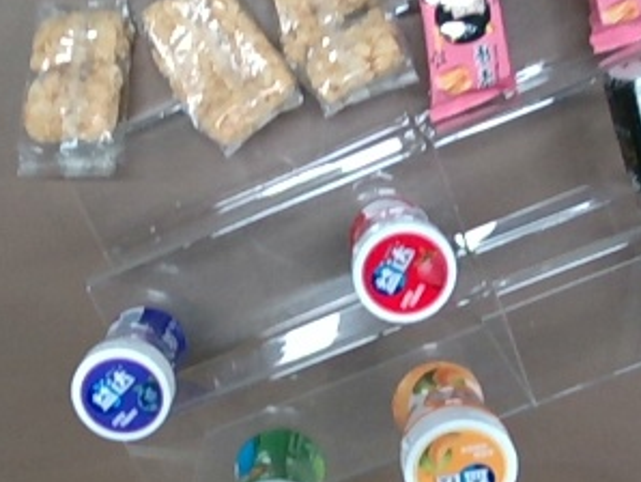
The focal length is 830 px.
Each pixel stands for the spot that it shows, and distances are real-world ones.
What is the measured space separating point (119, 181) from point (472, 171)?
25.1 cm

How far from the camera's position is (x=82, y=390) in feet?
1.468

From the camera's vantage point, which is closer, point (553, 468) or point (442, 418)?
point (442, 418)

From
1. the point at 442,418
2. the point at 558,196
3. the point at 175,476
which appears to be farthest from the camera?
the point at 175,476

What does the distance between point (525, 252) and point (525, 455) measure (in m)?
0.164

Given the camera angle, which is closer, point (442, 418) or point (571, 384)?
point (442, 418)

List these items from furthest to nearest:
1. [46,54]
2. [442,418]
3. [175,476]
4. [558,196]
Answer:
[175,476] > [558,196] > [46,54] > [442,418]

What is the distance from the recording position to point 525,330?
0.613m

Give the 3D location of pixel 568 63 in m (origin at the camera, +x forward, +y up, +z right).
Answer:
(0.577, 0.121, 0.170)

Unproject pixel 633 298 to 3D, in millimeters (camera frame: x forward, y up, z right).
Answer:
(606, -42, 229)

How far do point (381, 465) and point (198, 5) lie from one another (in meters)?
0.358

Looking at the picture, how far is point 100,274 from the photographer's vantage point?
0.608 meters

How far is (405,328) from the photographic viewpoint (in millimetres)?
613

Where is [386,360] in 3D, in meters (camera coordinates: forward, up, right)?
(0.620, -0.090, 0.049)

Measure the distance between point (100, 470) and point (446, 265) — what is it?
357 millimetres

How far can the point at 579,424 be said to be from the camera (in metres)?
0.636

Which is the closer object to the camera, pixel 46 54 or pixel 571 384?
pixel 46 54

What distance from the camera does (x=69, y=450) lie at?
0.638 m

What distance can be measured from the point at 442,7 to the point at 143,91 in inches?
8.28

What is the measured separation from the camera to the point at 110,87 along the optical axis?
545 mm

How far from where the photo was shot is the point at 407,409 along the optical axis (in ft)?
1.454

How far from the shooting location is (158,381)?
448 millimetres

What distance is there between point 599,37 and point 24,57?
0.382m
